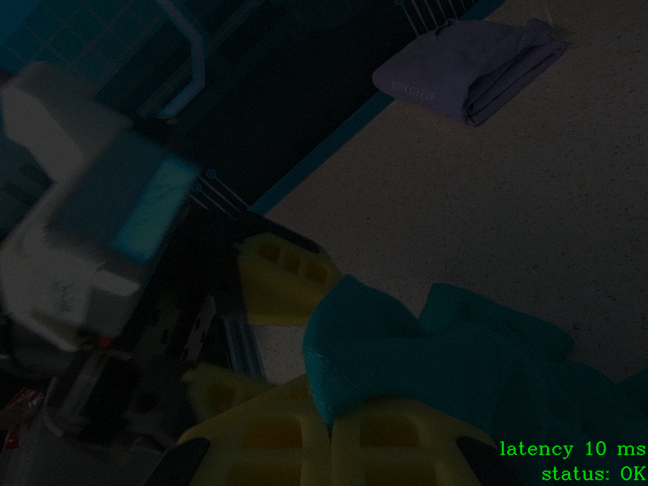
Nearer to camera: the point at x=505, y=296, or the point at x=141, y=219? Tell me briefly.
Should be the point at x=141, y=219.

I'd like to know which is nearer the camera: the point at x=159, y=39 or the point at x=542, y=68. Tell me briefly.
the point at x=542, y=68

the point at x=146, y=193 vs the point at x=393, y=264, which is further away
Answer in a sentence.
The point at x=393, y=264 is further away.

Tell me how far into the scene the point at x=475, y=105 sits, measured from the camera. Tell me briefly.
49.0 cm.

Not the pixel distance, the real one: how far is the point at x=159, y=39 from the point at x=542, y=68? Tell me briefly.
Close to 51.7 cm.

